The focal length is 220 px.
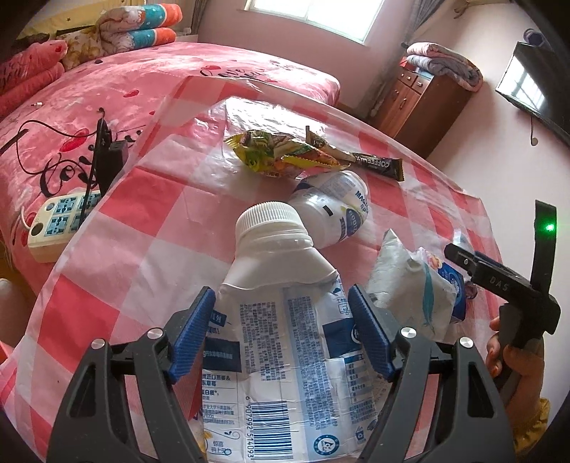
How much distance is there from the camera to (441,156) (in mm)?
1109

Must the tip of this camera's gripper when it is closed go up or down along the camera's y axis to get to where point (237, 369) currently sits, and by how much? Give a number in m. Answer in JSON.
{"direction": "down", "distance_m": 0.027}

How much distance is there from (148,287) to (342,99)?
2.613 metres

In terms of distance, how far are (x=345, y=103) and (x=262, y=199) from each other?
2532 mm

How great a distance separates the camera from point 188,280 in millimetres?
123

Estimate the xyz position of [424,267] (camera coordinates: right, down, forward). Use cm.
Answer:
(9.4, 2.3, 12.1)

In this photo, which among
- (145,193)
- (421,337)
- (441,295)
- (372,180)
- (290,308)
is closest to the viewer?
(421,337)

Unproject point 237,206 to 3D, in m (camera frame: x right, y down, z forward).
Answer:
(-0.034, -0.020, 0.165)

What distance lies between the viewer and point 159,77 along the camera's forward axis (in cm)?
52.7

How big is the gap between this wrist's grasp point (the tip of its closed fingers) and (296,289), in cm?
2.9

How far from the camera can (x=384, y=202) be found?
0.227 meters

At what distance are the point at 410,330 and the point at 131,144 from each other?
45.6cm

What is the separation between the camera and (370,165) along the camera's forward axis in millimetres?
247

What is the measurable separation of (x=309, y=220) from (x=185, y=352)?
106mm

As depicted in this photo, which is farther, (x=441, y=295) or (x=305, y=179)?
(x=305, y=179)

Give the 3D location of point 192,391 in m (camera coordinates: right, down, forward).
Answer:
(-0.048, 0.085, 0.087)

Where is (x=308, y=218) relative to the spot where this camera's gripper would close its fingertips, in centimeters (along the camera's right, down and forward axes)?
(1.8, -4.4, 1.1)

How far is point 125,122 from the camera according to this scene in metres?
0.352

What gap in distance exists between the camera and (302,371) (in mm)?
84

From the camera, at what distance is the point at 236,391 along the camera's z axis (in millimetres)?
77

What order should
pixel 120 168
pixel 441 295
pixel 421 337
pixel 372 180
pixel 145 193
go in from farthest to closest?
pixel 372 180, pixel 120 168, pixel 145 193, pixel 441 295, pixel 421 337

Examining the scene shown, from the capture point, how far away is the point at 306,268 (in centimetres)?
10.7

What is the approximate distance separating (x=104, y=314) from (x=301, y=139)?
10.29 inches

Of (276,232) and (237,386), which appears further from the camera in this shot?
(276,232)

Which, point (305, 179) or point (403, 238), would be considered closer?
point (305, 179)

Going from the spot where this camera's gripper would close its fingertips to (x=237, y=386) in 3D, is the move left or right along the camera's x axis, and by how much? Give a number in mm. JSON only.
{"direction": "left", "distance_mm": 20}

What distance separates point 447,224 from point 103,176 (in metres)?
0.455
